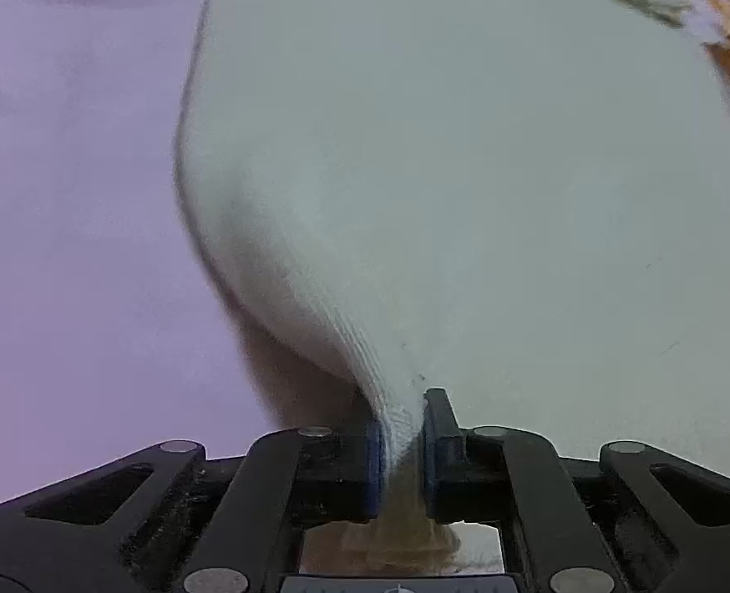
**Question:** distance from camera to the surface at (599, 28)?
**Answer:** 35.1 centimeters

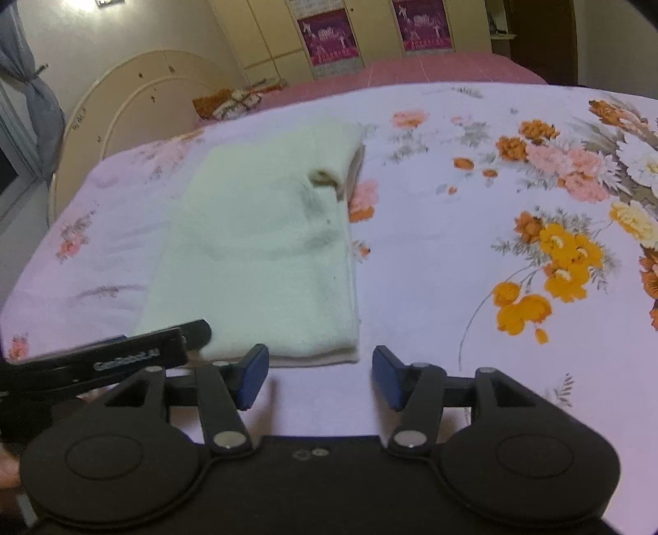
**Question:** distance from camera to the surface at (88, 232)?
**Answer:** 42.7 centimeters

